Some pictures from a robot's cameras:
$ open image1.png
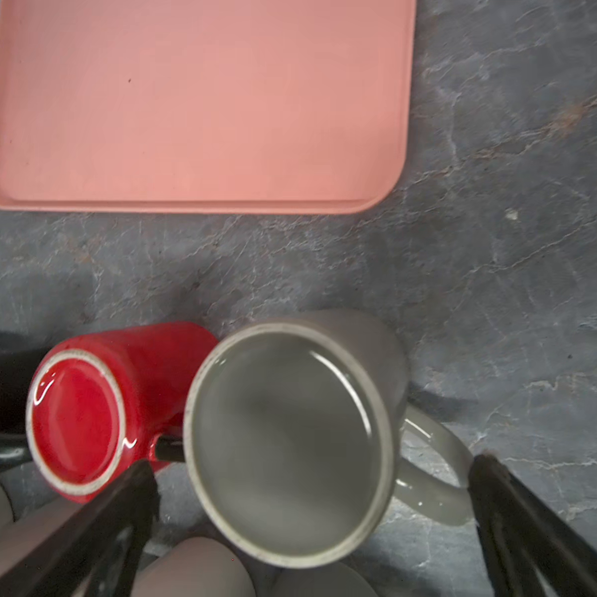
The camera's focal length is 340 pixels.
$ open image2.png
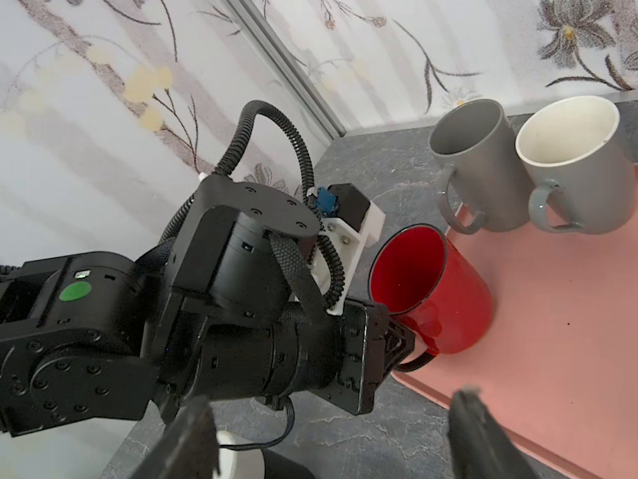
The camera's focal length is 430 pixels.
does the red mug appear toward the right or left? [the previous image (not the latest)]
left

